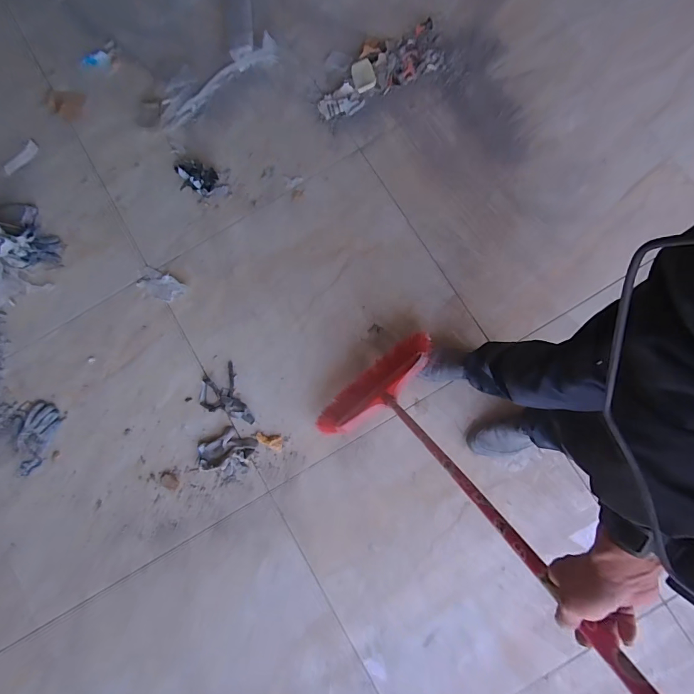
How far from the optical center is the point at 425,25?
121.6cm

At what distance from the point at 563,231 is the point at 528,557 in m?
0.951

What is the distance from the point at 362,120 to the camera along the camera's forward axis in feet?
3.929

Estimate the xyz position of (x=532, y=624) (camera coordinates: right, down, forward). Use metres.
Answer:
(0.496, 0.742, 1.017)

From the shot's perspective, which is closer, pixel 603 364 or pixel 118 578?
pixel 603 364

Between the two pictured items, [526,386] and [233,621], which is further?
[233,621]

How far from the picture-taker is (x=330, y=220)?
1.181 metres

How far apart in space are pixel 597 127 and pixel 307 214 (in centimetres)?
90.3

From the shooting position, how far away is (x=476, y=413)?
1.107 meters

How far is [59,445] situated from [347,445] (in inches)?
31.95

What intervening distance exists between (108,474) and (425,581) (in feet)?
3.042

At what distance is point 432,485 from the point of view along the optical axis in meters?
1.090

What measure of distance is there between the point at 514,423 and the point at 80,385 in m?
1.215

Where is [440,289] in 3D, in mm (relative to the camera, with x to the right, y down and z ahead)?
(274, -167, 1141)

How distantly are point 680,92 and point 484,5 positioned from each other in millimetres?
638

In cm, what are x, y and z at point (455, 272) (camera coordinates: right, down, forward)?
(32.2, -22.0, 115.6)

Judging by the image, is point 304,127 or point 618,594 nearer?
point 618,594

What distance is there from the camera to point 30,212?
44.84 inches

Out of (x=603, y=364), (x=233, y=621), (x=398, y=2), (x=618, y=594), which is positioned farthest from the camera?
(x=398, y=2)

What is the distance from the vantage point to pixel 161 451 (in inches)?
42.68

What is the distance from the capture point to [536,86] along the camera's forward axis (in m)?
1.198

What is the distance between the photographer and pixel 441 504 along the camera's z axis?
1.079 meters

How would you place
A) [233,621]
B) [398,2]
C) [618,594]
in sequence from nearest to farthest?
[618,594] < [233,621] < [398,2]
